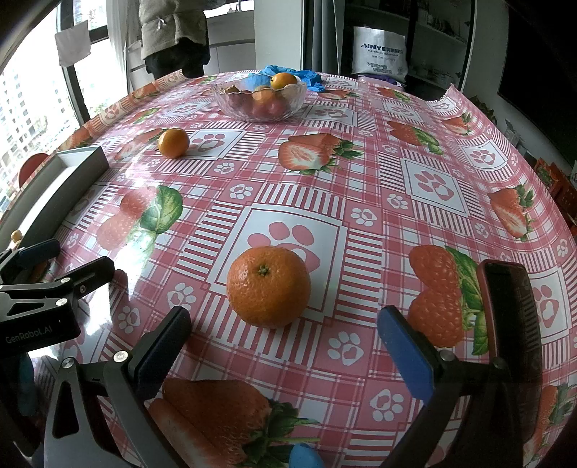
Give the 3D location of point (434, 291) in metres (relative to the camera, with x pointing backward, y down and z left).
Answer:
(-0.116, 0.029, -0.098)

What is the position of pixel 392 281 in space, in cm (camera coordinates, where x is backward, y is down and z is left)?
(-12.2, 2.2, -6.6)

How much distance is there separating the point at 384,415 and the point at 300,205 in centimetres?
14.4

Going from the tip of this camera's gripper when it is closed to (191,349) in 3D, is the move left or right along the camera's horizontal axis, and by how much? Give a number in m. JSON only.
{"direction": "left", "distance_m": 0.049}

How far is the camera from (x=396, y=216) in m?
0.153

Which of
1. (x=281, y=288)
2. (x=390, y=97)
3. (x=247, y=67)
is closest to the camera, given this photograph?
(x=281, y=288)

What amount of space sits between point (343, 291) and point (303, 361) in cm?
4.5

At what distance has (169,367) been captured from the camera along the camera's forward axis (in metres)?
0.075

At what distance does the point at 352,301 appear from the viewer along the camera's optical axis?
116 mm

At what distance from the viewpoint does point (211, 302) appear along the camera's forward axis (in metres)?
0.117

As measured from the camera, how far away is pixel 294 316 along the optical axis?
0.311ft

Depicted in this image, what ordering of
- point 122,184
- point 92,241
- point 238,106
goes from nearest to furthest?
point 92,241
point 122,184
point 238,106

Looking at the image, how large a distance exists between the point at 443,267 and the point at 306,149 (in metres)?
0.163

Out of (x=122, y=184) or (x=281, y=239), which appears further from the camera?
(x=122, y=184)

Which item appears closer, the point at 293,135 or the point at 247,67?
the point at 293,135

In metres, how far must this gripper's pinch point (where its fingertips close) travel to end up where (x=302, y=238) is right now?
0.044

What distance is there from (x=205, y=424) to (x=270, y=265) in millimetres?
87

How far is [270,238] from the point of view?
14.1 centimetres

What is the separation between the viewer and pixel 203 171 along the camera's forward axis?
18.8 centimetres

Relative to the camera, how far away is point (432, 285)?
119mm

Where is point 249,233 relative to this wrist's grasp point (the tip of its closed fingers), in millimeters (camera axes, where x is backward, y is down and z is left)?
(-15, -45, 23)

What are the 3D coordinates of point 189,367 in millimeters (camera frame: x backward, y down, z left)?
(-95, 63, 48)

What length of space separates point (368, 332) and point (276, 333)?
0.049m

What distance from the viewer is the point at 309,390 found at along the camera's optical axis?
9.0 cm

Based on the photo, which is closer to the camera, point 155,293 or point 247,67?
point 155,293

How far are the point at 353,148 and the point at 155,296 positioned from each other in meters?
0.223

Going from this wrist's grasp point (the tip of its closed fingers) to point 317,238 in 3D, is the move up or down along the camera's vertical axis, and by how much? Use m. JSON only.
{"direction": "up", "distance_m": 0.041}
